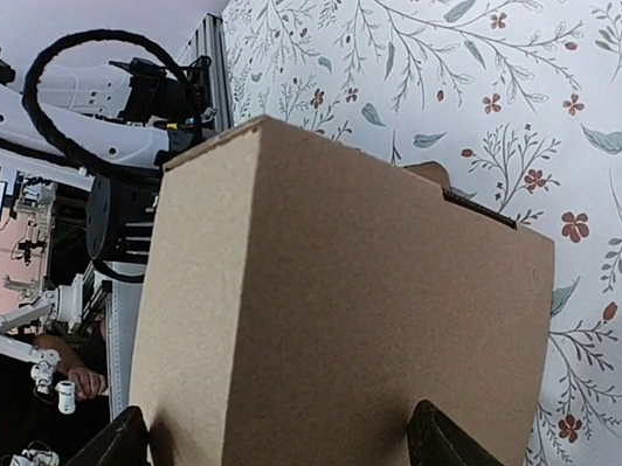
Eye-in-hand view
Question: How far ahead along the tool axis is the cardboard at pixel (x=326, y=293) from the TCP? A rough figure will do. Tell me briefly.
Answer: The cardboard at pixel (x=326, y=293) is 9 mm ahead.

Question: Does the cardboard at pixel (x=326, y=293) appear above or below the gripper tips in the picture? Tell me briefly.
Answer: In the picture, the cardboard at pixel (x=326, y=293) is above the gripper tips.

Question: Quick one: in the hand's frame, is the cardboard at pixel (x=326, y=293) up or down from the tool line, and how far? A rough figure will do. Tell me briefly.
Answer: Offset is 36 mm up.

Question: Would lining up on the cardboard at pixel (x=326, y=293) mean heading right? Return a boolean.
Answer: true

